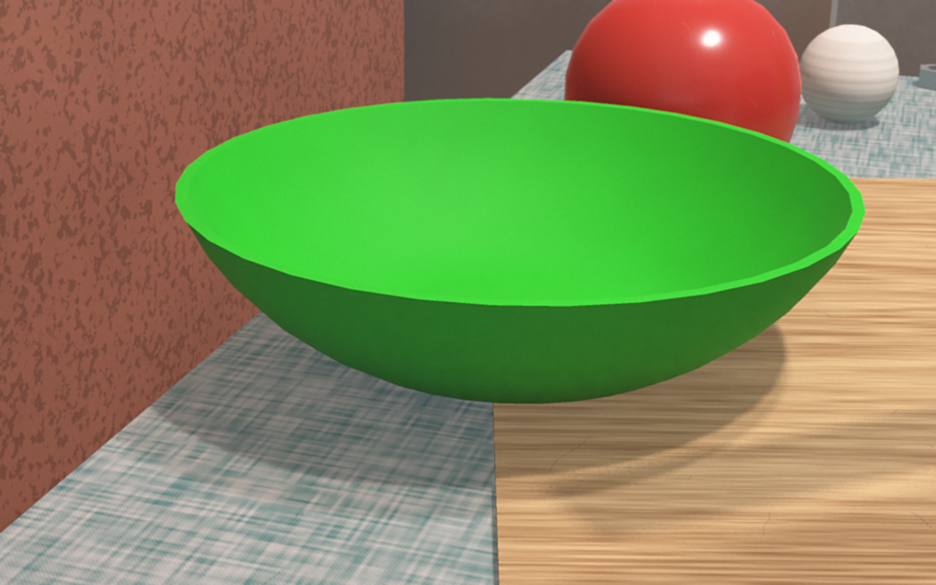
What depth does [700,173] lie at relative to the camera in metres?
0.413

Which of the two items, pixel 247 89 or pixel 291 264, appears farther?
pixel 247 89

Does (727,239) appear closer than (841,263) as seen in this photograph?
Yes

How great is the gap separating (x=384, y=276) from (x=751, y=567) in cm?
15.9

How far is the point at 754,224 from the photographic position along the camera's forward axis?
391mm

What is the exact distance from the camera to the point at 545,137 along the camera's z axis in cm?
43.5

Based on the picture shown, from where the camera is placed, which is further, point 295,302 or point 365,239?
point 365,239

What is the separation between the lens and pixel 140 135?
1.659 ft

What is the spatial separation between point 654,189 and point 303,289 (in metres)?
0.152

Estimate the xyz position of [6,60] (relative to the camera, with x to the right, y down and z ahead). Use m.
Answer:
(-0.135, -0.068, 0.425)

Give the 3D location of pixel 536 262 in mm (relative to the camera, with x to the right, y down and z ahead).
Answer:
(20, -9, 417)

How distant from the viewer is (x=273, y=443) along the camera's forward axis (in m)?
0.327

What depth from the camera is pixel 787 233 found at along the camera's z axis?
0.376 meters

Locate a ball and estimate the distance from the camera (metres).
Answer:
(848,74), 0.572 metres

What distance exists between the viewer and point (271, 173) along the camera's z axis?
1.307 feet

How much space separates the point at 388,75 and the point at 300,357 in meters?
0.394

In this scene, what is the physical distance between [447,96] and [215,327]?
1512 mm

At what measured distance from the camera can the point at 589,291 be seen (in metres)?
0.398
